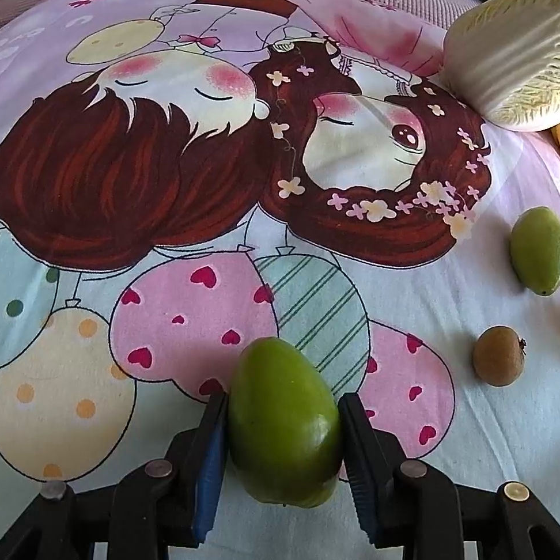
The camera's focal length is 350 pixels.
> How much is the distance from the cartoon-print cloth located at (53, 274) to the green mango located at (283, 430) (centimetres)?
10 cm
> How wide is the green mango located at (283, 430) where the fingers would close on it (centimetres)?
3 cm
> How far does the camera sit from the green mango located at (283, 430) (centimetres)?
9 cm
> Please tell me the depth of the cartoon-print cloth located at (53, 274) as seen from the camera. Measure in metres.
0.12 m
